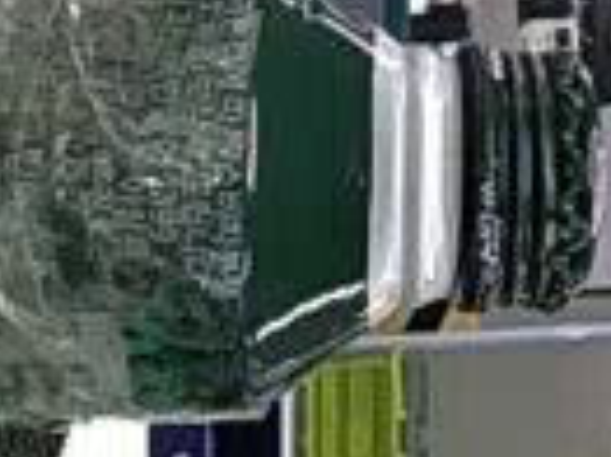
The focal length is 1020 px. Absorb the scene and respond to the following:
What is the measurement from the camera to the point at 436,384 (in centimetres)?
228.1

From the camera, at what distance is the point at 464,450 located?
7.339ft

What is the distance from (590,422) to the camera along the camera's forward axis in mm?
2154

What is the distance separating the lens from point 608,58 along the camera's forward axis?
1.464 m
